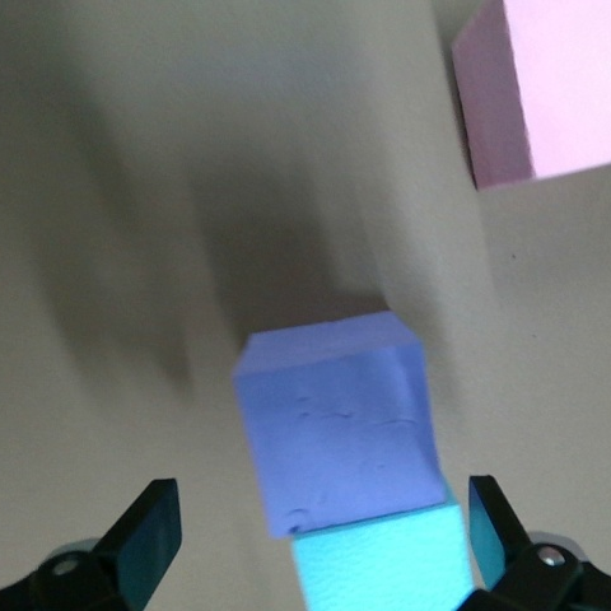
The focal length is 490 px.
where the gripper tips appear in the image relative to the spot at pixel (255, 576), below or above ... above
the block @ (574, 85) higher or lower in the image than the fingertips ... higher
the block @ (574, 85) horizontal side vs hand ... right
